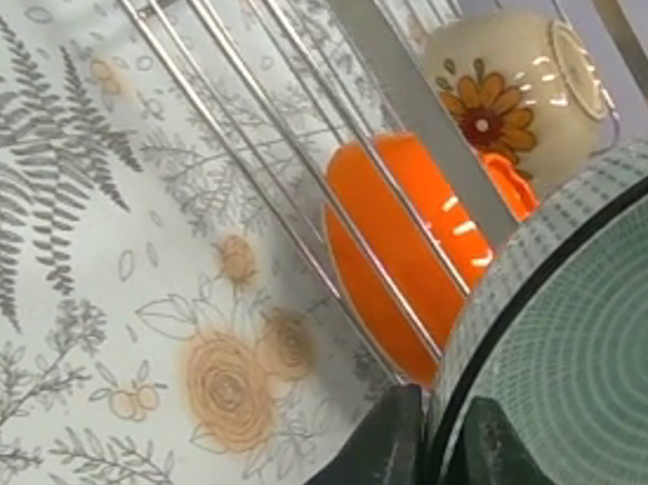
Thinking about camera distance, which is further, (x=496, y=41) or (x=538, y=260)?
(x=496, y=41)

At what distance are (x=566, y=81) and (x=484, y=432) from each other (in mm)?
391

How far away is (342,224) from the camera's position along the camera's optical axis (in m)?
0.354

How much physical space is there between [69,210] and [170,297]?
0.044m

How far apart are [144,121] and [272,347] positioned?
96 millimetres

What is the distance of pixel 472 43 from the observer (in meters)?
0.489

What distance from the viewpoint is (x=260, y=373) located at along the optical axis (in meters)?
0.349

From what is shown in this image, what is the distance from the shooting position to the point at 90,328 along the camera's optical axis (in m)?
0.297

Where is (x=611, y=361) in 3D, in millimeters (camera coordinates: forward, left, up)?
(152, -49, -20)

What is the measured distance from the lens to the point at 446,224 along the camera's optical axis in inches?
13.57

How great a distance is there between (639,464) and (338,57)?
0.359 m

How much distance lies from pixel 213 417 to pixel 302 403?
0.049 m

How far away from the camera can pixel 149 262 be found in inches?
12.93

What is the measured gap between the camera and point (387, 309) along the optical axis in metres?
0.352

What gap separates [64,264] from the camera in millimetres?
300

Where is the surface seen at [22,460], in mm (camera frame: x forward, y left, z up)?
(261, 81, -60)

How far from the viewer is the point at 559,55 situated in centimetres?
48.5

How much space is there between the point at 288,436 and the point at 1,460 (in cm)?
11.7

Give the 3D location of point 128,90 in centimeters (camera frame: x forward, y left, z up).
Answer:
(35.5, 7.0, 5.5)

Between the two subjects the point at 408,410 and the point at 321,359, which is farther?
the point at 321,359

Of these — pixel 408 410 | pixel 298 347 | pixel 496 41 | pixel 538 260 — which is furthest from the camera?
pixel 496 41

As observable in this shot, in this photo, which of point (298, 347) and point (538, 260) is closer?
point (538, 260)

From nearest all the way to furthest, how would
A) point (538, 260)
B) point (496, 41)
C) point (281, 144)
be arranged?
point (538, 260), point (281, 144), point (496, 41)
